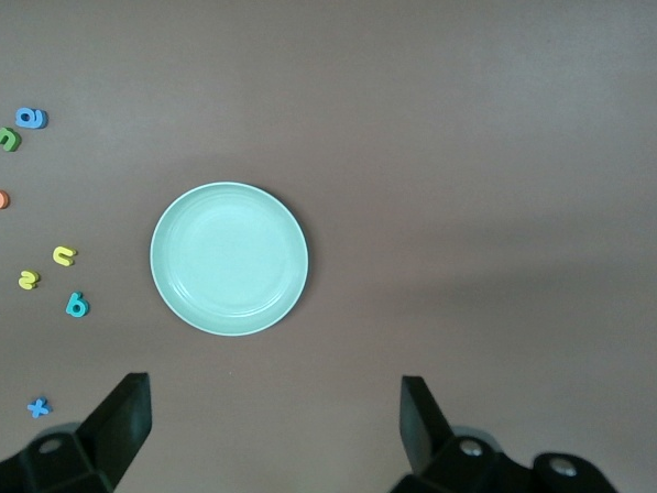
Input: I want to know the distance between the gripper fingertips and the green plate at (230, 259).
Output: 402 mm
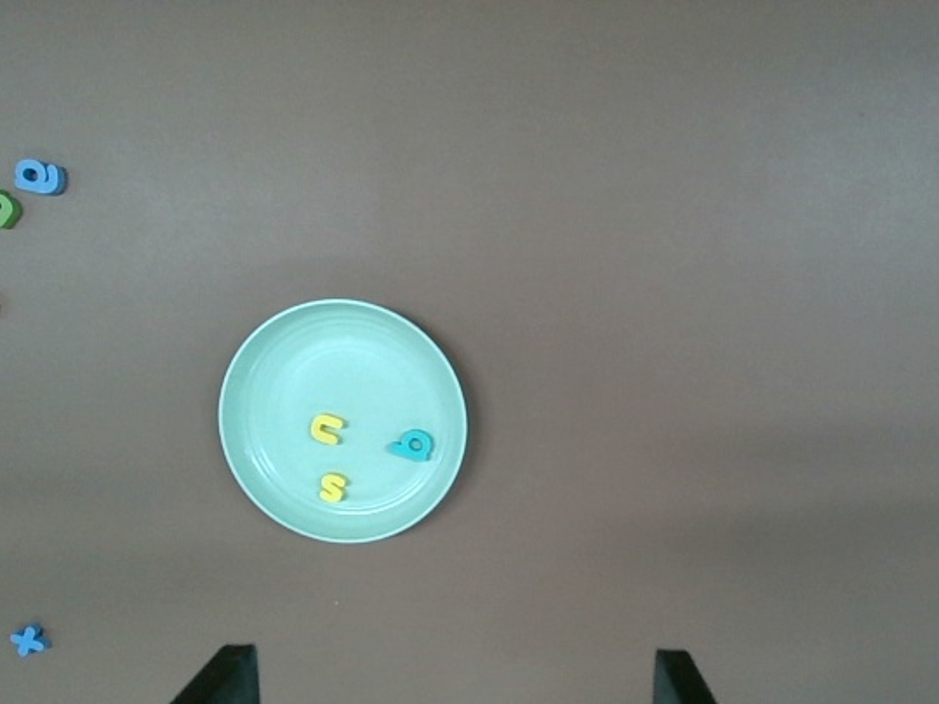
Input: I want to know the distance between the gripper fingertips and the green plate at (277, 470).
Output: 440 mm
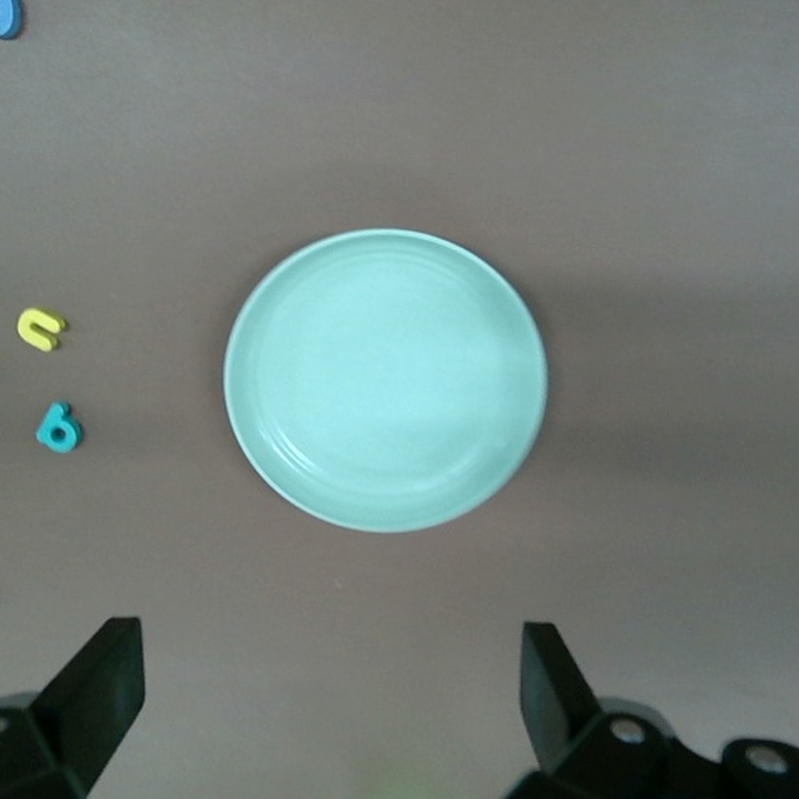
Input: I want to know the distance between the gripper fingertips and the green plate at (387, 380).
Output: 268 mm
